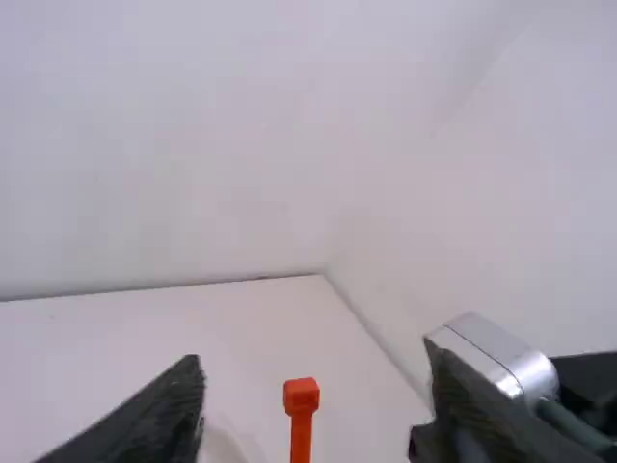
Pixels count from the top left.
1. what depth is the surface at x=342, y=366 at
about 81.9 centimetres
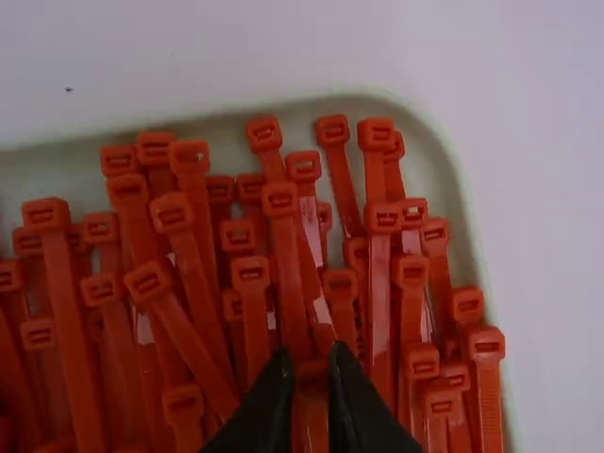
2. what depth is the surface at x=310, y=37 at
about 11.7 centimetres
